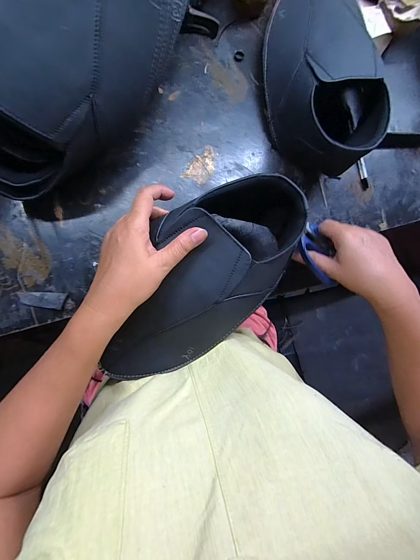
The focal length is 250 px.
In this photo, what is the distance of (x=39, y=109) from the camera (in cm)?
22.6

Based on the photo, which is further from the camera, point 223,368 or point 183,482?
point 223,368

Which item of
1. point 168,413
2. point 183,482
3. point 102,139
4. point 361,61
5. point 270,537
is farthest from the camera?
point 361,61

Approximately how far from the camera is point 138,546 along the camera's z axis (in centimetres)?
15.0

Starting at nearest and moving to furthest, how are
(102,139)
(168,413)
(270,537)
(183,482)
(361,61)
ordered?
(270,537), (183,482), (168,413), (102,139), (361,61)

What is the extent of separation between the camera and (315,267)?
34.4 centimetres

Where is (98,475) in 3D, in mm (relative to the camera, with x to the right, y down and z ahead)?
(-78, 135, 177)

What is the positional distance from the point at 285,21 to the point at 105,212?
14.68 inches

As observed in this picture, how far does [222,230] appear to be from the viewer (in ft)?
0.90

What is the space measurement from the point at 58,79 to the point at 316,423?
376mm

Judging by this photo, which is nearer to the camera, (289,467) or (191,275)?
(289,467)

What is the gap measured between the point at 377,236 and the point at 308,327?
0.35 meters

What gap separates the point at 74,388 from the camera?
0.25 m

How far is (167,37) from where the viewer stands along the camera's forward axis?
259mm

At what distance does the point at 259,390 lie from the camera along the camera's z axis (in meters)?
0.24

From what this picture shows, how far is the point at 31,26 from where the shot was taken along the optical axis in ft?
0.65

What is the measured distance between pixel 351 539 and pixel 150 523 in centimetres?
12.3

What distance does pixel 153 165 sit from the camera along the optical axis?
355mm

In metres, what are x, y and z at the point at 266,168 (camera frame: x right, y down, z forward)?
(0.086, -0.174, 0.387)

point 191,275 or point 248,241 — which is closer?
point 191,275

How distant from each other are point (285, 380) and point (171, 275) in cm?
15.8

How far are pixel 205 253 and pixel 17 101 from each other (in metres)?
0.22

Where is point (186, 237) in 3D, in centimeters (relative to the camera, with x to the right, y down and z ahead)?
(-2.5, -4.5, 25.8)
